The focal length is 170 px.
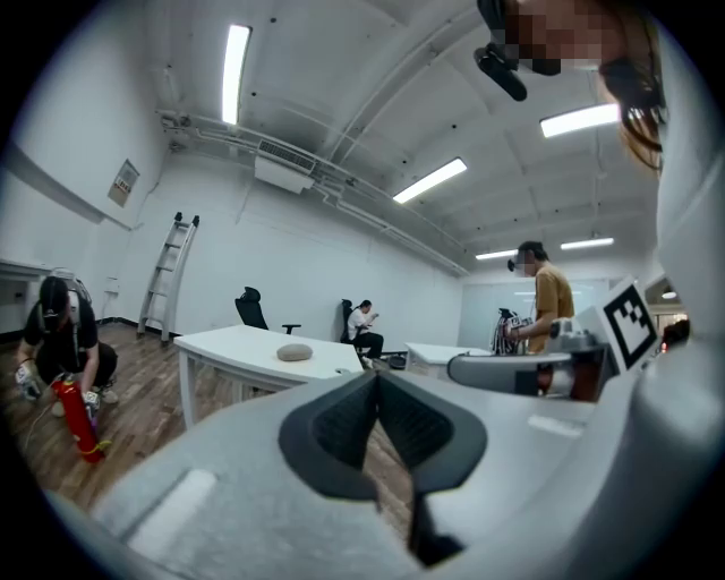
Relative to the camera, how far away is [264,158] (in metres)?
1.782

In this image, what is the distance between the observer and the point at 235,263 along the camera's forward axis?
213.6 centimetres

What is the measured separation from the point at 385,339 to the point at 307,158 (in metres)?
3.512

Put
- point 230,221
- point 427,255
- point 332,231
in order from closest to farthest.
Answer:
point 230,221 → point 332,231 → point 427,255

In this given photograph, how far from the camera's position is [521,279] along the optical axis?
3.572 meters

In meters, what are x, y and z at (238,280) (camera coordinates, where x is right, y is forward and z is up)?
(-1.953, 2.161, 0.104)

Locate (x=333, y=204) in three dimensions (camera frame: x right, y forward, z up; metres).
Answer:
(-0.622, 2.690, 1.408)

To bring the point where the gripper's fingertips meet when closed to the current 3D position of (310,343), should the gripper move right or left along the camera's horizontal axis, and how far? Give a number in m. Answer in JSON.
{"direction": "left", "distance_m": 0.351}

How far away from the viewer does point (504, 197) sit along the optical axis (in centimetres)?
260.9

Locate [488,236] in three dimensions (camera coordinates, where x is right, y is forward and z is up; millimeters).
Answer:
(3002, 3731, 1301)

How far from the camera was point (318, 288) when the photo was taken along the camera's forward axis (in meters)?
2.862

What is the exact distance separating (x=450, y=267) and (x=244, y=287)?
16.475ft

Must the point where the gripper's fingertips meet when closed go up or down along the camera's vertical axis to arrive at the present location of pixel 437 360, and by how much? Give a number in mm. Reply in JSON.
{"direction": "down", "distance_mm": 393}

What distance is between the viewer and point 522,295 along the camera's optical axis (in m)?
3.478

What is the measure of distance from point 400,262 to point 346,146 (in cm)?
257.0

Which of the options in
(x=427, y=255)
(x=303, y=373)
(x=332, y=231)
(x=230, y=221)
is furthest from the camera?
(x=427, y=255)

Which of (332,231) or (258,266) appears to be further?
(332,231)

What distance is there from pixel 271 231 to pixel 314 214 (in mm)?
821

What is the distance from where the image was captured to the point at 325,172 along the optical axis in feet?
7.868

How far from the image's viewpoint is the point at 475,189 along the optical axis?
2.680 meters

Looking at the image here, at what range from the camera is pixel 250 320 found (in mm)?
1515

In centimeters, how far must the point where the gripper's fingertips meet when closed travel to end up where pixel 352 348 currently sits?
95.6

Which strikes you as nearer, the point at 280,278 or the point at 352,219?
the point at 280,278

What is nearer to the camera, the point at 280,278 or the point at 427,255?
the point at 280,278

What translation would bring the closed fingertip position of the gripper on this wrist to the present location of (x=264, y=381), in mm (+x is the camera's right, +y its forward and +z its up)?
(-393, 407, -289)

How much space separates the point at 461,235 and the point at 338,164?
3.650 metres

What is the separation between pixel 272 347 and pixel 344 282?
7.985 ft
